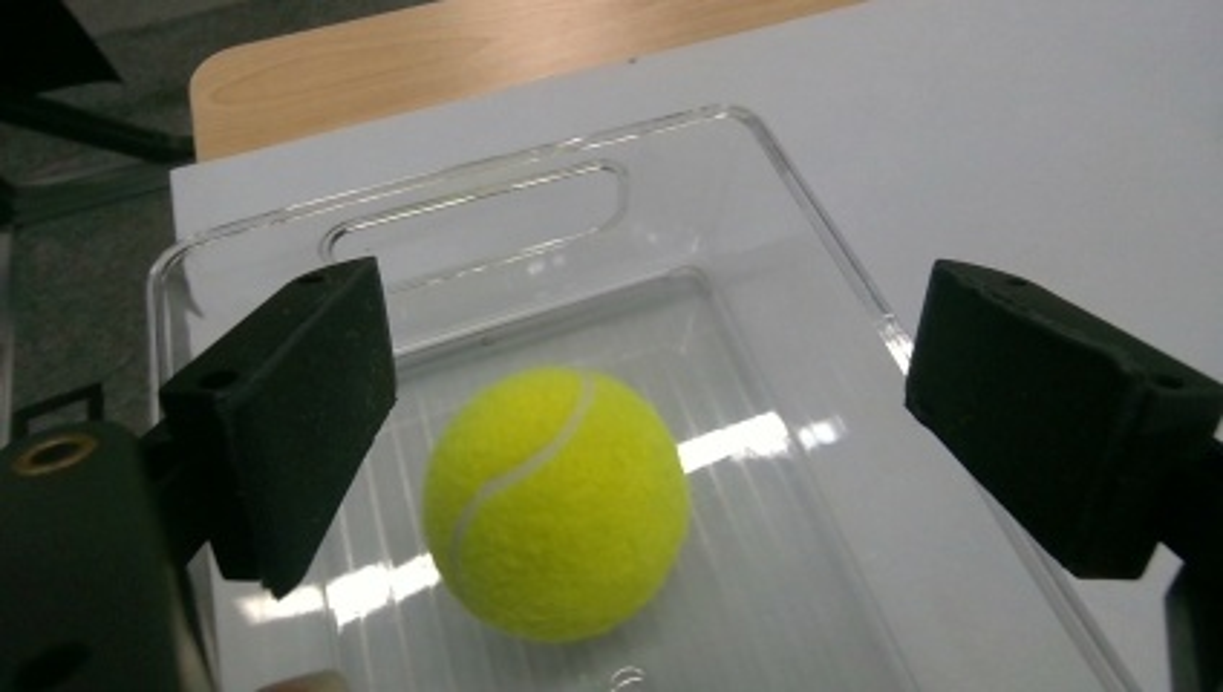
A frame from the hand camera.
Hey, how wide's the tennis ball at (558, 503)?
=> 6.4 cm.
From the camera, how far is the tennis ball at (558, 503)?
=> 13.6 cm.
